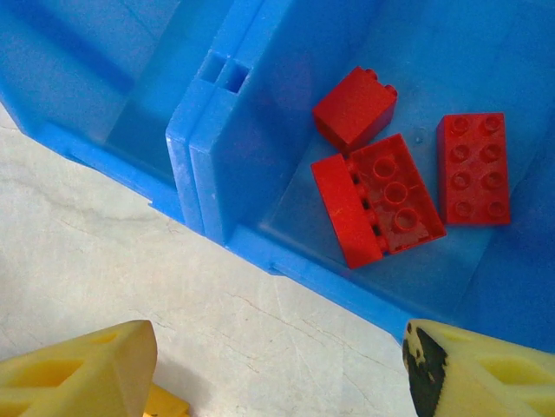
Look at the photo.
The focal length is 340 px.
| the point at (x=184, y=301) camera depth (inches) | 9.4 |
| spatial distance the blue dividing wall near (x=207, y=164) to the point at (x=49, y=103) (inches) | 6.2 |
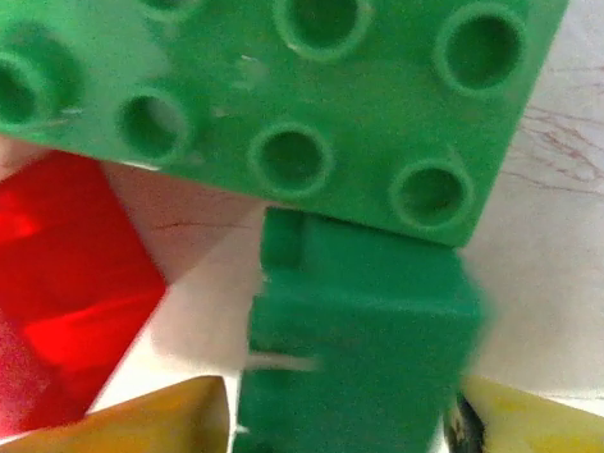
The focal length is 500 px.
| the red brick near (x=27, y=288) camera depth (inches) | 2.7 |
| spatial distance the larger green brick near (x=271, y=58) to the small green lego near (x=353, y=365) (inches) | 1.4 |
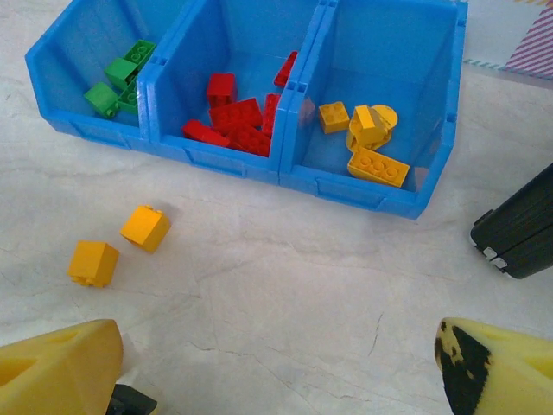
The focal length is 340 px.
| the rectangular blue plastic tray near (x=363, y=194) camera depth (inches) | 13.8 |
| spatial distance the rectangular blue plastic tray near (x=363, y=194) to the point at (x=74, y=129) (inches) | 13.9 |
